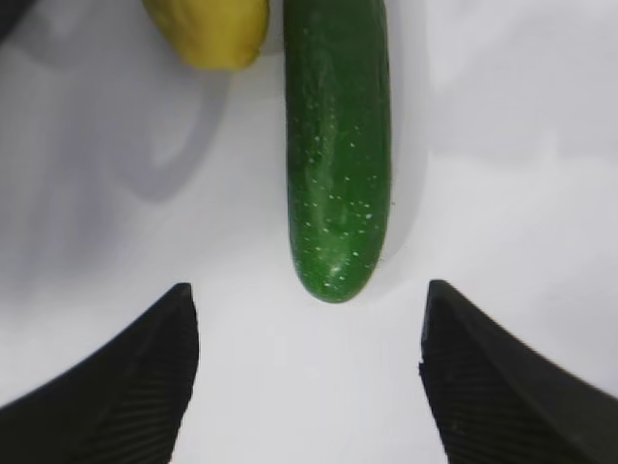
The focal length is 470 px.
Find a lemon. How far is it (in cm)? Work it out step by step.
Location: (211, 28)
Opposite edges: (163, 35), (266, 35)
Apparent size = 266 - 163 = 103 px
Actual size: about 4.2 cm
Depth = focal length * actual size / apparent size = 470 * 4.2 / 103 = 19.2 cm
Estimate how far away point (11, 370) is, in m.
0.248
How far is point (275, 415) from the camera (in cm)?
24.1
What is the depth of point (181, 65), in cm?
22.2
